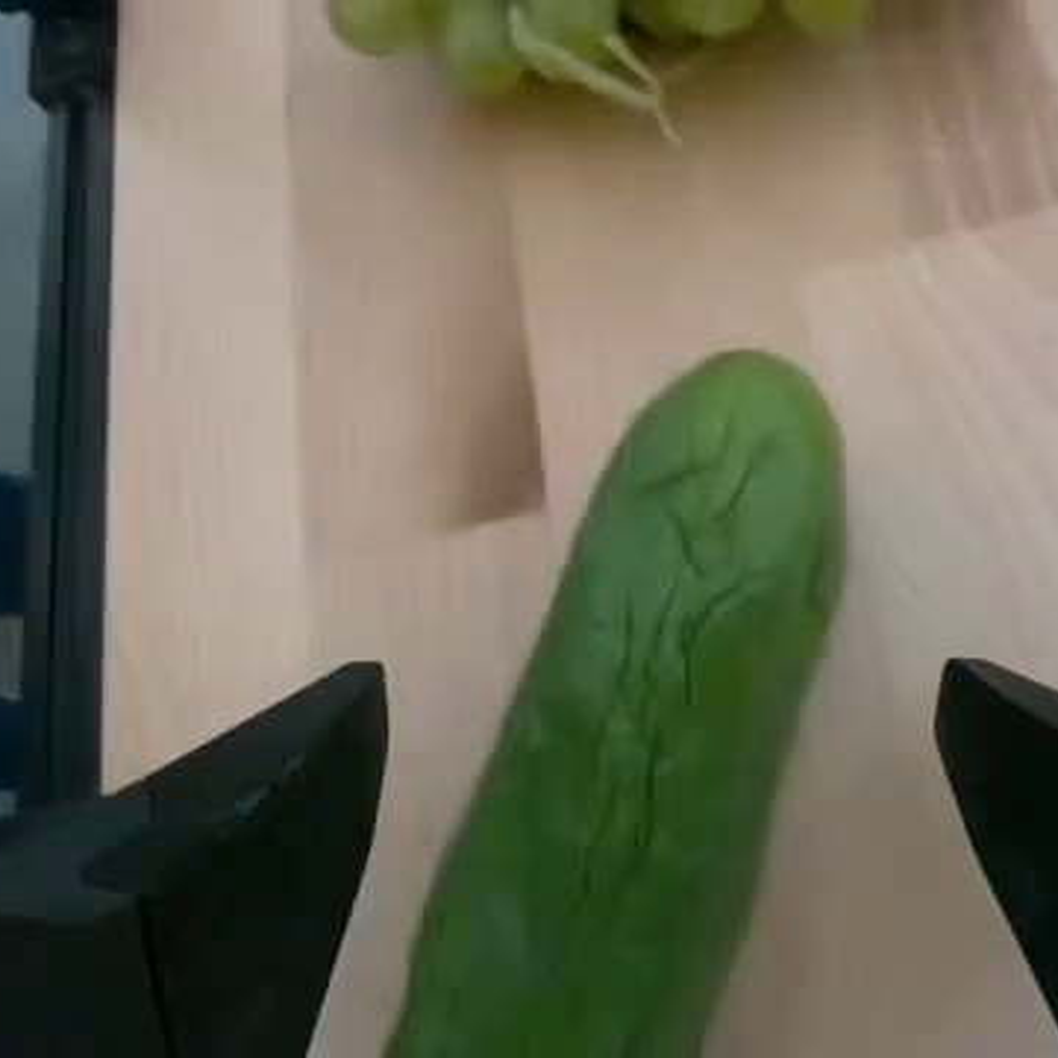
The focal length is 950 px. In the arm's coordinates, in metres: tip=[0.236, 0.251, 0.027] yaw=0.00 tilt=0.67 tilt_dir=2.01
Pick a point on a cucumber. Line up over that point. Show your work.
Cucumber: at (586, 909)
Where the gripper would land: (670, 699)
Gap right in the picture: about -0.010 m
Gap up in the picture: about -0.025 m
Picture right, in the arm's axes = (cos(yaw), sin(yaw)) = (cos(0.00), sin(0.00)) = (1.000, 0.000)
Picture up, in the arm's axes = (-sin(yaw), cos(yaw)) = (0.000, 1.000)
Move = gap right * picture right + gap up * picture up = -0.010 * (1.000, 0.000) + (-0.025) * (0.000, 1.000) = (-0.010, -0.025) m
Target = tip + move = (0.236, 0.251) + (-0.010, -0.025) = (0.226, 0.226) m
Length of the move = sqrt((-0.010)^2 + (-0.025)^2) = 0.027 m
Lined up already (within 0.02 m)? 0.027 >= 0.02, so no
